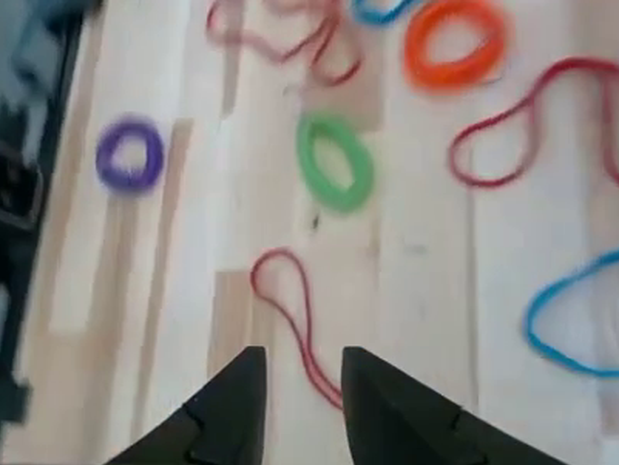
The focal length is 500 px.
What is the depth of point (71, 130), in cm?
35.8
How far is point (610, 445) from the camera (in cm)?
19.0
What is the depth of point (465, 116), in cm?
24.6
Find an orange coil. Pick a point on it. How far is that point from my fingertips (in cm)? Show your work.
Where the fingertips would meet: at (305, 365), depth ≈ 10.9 cm
Orange coil: at (443, 76), depth ≈ 25.2 cm
Ahead = object depth − fingertip depth = 25.2 − 10.9 = 14.3 cm
Right of the fingertips ≈ 8.4 cm
Down from the fingertips ≈ -12.1 cm
Total distance = √(ahead² + right² + down²) = √(14.3² + 8.4² + (-12.1)²) = 20.5 cm
